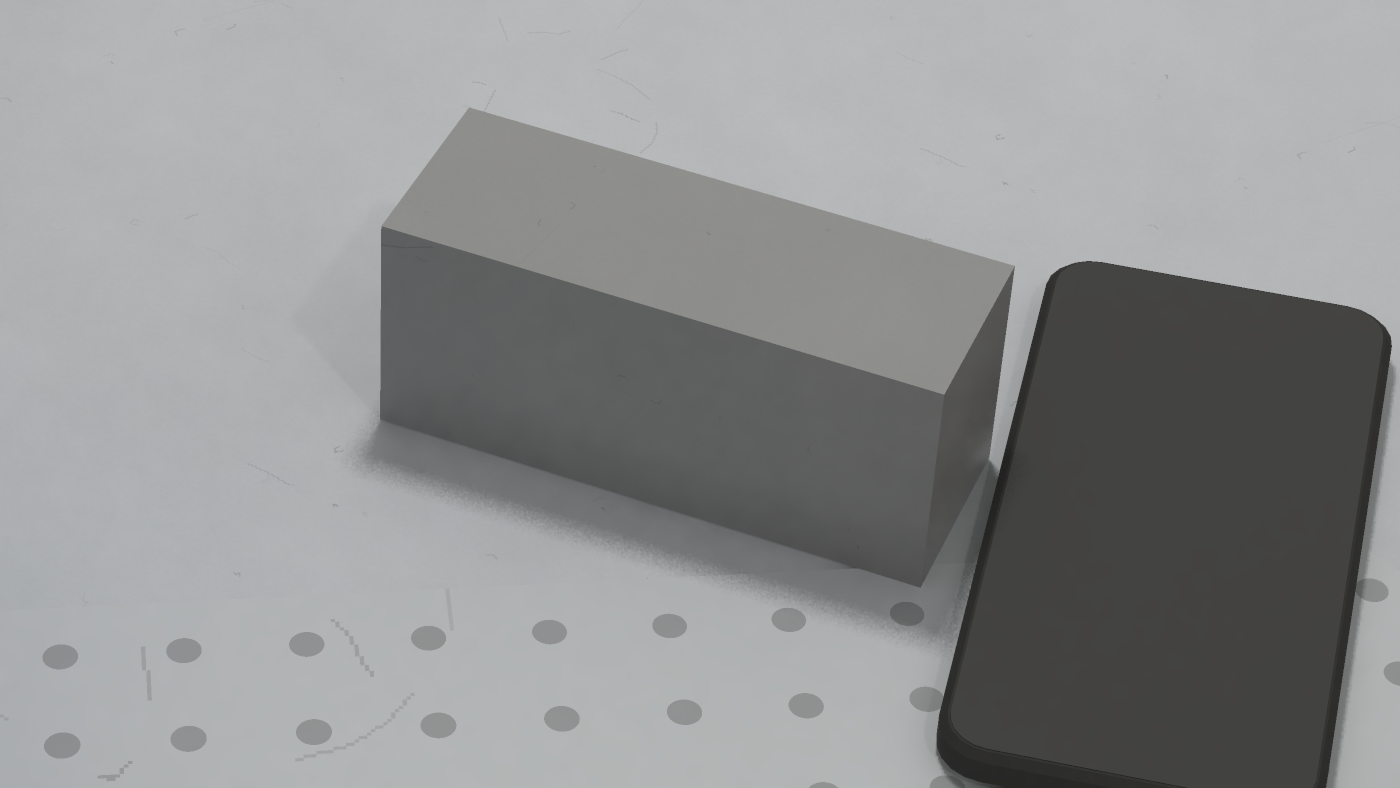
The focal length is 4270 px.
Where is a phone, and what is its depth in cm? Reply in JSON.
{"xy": [1170, 540], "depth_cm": 80.7}
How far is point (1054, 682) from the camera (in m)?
0.777
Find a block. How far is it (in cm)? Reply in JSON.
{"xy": [692, 343], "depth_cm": 78.9}
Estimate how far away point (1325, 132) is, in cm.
91.9
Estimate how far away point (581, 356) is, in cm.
80.2
